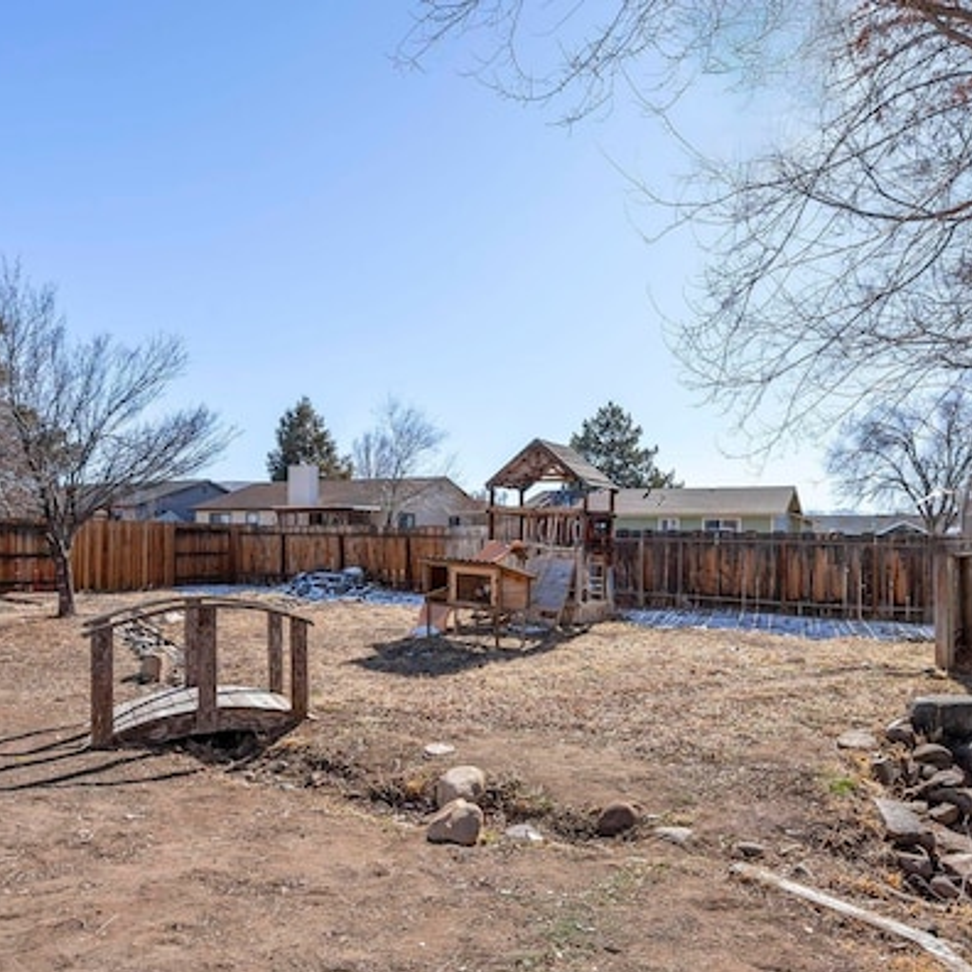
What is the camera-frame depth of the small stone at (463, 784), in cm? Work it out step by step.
Edges: (433, 787), (486, 787)
Real span parallel to the image plane ~ 29.7 cm
Apparent span = 486 - 433 = 53 px
Focal length ~ 840 px
Distance from the camera = focal length * real span / apparent span = 840 * 29.7 / 53 = 470.7 cm
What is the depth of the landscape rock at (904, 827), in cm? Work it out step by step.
Edges: (875, 800), (933, 849)
Real span parallel to the image plane ~ 40.2 cm
Apparent span = sqrt((933 - 875)**2 + (849 - 800)**2) = 76 px
Distance from the camera = focal length * real span / apparent span = 840 * 40.2 / 76 = 444.3 cm
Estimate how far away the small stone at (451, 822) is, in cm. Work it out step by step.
Edges: (427, 825), (484, 825)
Real span parallel to the image plane ~ 28.4 cm
Apparent span = 484 - 427 = 57 px
Distance from the camera = focal length * real span / apparent span = 840 * 28.4 / 57 = 418.5 cm
